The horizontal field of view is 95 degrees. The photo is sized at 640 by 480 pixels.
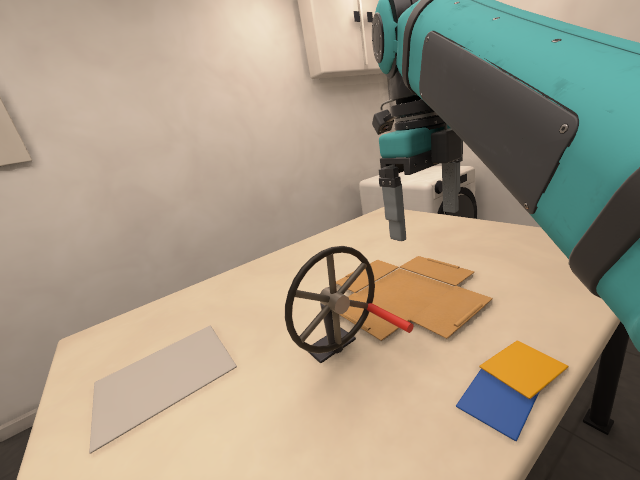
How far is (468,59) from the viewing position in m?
0.188

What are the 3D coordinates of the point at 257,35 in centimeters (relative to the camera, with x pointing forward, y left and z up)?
(209.7, 45.0, 147.2)

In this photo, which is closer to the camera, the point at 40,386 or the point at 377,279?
the point at 377,279

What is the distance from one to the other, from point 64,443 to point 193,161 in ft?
5.666

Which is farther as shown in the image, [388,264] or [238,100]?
[238,100]

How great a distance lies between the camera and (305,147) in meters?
2.494

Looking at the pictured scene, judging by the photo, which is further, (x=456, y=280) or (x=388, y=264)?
(x=388, y=264)

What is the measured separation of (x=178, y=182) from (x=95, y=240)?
1.980 feet

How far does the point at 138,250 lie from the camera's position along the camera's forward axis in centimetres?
192.5

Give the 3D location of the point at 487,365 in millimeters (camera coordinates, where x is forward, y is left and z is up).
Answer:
(609, -350, -262)

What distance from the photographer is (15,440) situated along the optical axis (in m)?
1.672

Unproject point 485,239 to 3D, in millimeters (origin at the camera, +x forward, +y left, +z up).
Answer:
(1179, -669, 2)

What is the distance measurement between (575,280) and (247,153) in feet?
6.691

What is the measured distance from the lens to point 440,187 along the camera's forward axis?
2063mm

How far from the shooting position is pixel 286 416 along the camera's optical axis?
0.594 metres

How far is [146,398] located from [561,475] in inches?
56.89

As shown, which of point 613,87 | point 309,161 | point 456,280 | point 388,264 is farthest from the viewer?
point 309,161

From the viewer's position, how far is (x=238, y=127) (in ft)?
7.031

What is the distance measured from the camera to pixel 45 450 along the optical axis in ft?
2.039

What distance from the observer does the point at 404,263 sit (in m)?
1.112

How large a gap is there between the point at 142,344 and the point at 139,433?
0.361 m

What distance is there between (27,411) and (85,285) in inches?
32.03

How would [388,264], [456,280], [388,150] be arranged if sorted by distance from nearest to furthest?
[388,150]
[456,280]
[388,264]
